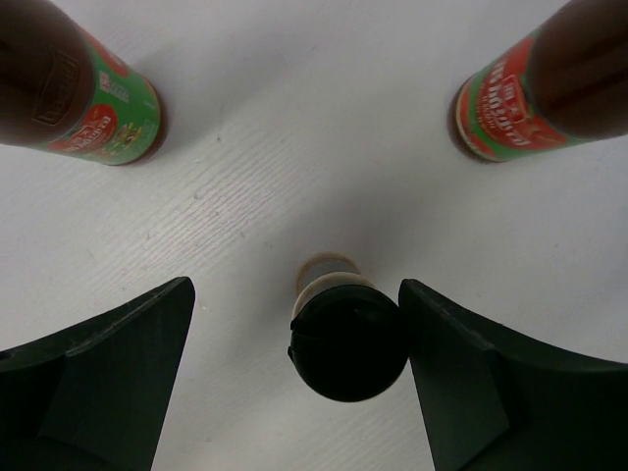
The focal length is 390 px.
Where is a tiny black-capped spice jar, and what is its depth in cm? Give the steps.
Position in the image: (347, 350)
Opposite edges: (299, 375), (380, 292)
Size in pixels = sqrt((380 - 299)**2 + (375 - 292)**2) = 116 px
Real size ~ 3.9 cm
Distance from the camera = focal length * real size / size in pixels = 390 * 3.9 / 116 = 13.1 cm
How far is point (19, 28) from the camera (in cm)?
10.5
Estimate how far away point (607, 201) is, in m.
0.230
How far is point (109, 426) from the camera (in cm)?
8.9
